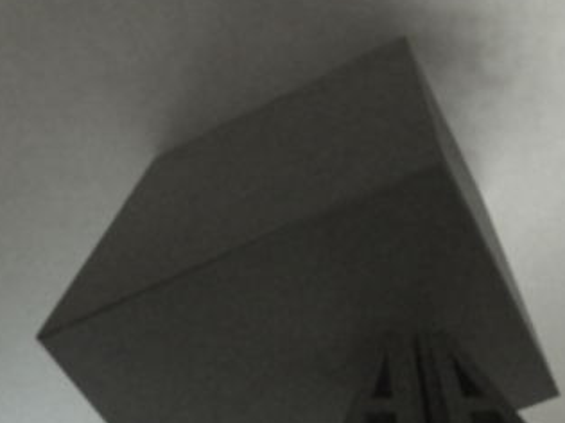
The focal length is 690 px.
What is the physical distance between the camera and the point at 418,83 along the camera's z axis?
0.115 metres

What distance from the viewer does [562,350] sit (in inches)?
7.16

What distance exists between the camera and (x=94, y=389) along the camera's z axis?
0.359 feet

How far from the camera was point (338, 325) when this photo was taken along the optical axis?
10.0 centimetres

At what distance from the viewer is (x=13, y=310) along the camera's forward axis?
19.1 cm

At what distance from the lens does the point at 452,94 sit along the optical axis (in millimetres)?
152

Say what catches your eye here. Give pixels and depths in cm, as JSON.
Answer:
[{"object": "block", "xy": [287, 285], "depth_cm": 9.8}]
